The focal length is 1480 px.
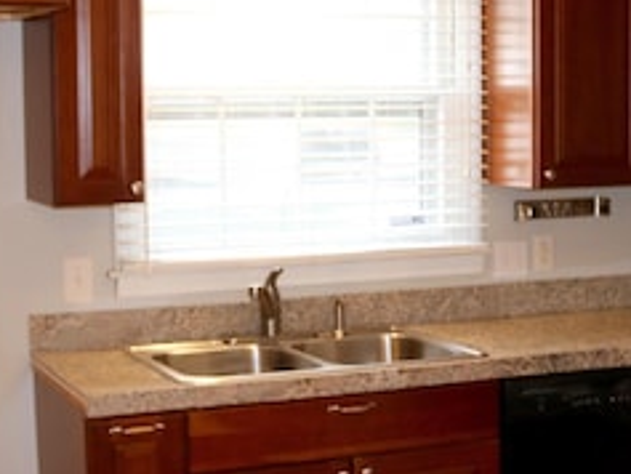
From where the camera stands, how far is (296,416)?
11.4 feet

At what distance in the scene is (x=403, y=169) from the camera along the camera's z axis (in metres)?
4.23

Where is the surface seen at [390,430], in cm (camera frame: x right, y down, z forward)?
(18, 47, 356)

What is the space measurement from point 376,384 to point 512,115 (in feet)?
3.30

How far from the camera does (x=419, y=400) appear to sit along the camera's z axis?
358 centimetres

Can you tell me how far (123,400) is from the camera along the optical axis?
330cm

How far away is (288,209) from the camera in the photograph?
4.08 meters

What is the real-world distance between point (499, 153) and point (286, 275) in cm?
71

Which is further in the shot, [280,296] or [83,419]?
[280,296]

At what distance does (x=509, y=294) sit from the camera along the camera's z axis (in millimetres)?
4346

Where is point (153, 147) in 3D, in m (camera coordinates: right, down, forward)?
(-0.43, -0.23, 3.91)

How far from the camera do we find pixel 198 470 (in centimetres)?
339

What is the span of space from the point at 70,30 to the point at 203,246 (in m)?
0.77

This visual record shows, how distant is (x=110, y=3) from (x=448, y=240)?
1.29 metres

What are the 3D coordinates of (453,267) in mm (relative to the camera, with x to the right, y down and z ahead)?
(404, 89, 4285)

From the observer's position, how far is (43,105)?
142 inches

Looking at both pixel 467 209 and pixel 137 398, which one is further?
pixel 467 209

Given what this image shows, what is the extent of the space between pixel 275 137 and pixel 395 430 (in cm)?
93

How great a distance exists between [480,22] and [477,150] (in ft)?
1.20

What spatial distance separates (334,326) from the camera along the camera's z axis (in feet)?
13.4
